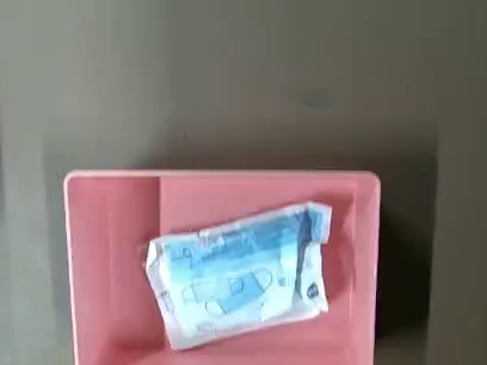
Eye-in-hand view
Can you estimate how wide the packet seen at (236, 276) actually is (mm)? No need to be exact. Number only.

133

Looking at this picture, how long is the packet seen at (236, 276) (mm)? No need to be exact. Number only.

210

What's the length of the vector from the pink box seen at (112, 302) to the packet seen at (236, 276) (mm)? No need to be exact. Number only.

165

